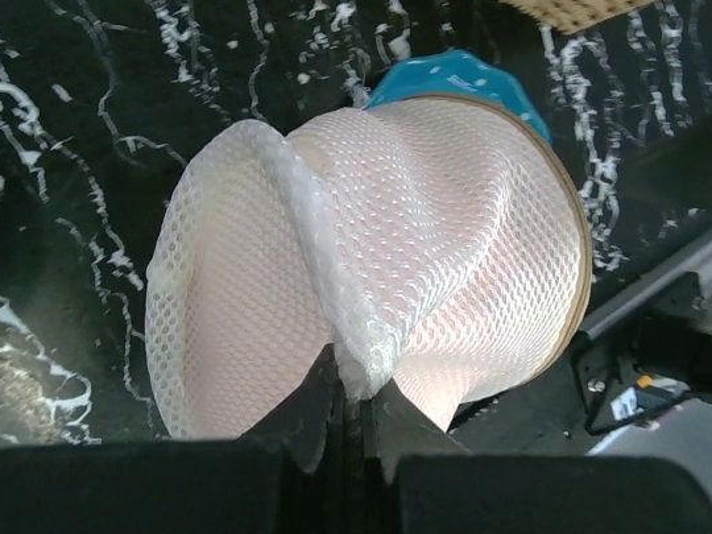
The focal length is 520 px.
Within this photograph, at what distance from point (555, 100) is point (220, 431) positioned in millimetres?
400

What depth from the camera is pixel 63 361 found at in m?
0.298

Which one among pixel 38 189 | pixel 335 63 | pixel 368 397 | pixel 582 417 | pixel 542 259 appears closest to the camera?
pixel 368 397

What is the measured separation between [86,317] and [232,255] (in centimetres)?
18.1

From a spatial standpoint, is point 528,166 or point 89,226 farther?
point 89,226

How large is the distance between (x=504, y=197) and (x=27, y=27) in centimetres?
26.5

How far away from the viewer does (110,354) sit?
30.8cm

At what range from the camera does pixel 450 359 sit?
0.174 m

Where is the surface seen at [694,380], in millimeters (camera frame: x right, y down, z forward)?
(303, 102, 447)

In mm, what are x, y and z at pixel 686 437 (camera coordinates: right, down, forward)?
(388, 200, 583)

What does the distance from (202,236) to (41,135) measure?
0.569ft

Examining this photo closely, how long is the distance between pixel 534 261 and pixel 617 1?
0.966 ft

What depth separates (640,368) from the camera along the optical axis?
19.90 inches

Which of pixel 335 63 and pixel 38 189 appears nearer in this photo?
pixel 38 189

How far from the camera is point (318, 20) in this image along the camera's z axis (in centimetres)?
34.7

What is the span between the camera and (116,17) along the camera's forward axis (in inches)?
11.65

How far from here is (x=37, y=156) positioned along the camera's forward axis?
11.19 inches

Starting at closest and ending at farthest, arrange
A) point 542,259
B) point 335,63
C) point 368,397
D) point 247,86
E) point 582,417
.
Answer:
point 368,397
point 542,259
point 247,86
point 335,63
point 582,417

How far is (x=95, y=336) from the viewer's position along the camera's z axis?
30.5 centimetres

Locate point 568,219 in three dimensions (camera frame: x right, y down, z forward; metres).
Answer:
(0.088, -0.020, 0.212)

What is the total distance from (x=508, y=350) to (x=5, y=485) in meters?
0.185

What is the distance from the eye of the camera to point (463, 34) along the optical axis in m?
0.399
